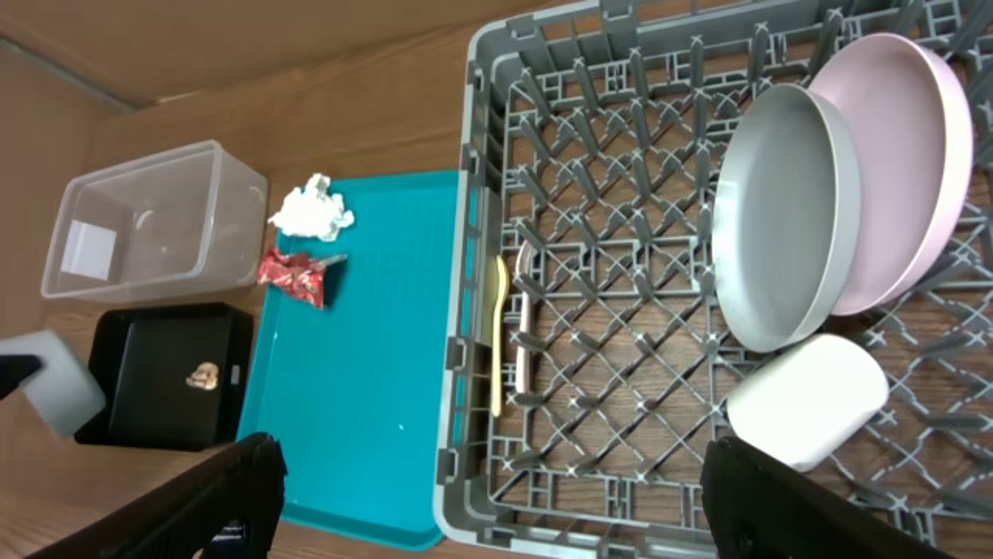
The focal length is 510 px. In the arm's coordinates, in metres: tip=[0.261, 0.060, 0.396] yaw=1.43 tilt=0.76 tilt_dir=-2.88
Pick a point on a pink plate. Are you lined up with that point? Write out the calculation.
Pink plate: at (888, 83)
Spot straight below the gripper: (647, 422)
Offset right in the image: about 0.174 m
Offset up in the image: about 0.213 m
Image right, in the arm's axes = (cos(yaw), sin(yaw)) = (cos(1.43), sin(1.43)) = (0.140, 0.990)
Image up, in the arm's axes = (-sin(yaw), cos(yaw)) = (-0.990, 0.140)
Move = offset right * image right + offset up * image up = 0.174 * (0.140, 0.990) + 0.213 * (-0.990, 0.140) = (-0.187, 0.202) m
Goal = tip + move = (0.261, 0.060) + (-0.187, 0.202) = (0.074, 0.262) m
Length of the move = sqrt((-0.187)^2 + 0.202^2) = 0.275 m
Lined up (within 0.02 m)? 0.275 >= 0.02, so no
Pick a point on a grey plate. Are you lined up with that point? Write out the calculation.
Grey plate: at (787, 204)
Spot straight below the gripper: (647, 422)
Offset right in the image: about 0.116 m
Offset up in the image: about 0.154 m
Image right, in the arm's axes = (cos(yaw), sin(yaw)) = (cos(1.43), sin(1.43)) = (0.140, 0.990)
Image up, in the arm's axes = (-sin(yaw), cos(yaw)) = (-0.990, 0.140)
Move = offset right * image right + offset up * image up = 0.116 * (0.140, 0.990) + 0.154 * (-0.990, 0.140) = (-0.136, 0.136) m
Goal = tip + move = (0.261, 0.060) + (-0.136, 0.136) = (0.125, 0.196) m
Length of the move = sqrt((-0.136)^2 + 0.136^2) = 0.192 m
Lined up (within 0.02 m)? 0.192 >= 0.02, so no
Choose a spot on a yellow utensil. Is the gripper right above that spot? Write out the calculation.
Yellow utensil: at (501, 264)
Spot straight below the gripper: (647, 422)
Offset right in the image: about -0.129 m
Offset up in the image: about 0.152 m
Image right, in the arm's axes = (cos(yaw), sin(yaw)) = (cos(1.43), sin(1.43)) = (0.140, 0.990)
Image up, in the arm's axes = (-sin(yaw), cos(yaw)) = (-0.990, 0.140)
Move = offset right * image right + offset up * image up = -0.129 * (0.140, 0.990) + 0.152 * (-0.990, 0.140) = (-0.169, -0.106) m
Goal = tip + move = (0.261, 0.060) + (-0.169, -0.106) = (0.092, -0.046) m
Length of the move = sqrt((-0.169)^2 + (-0.106)^2) = 0.199 m
Lined up (within 0.02 m)? 0.199 >= 0.02, so no
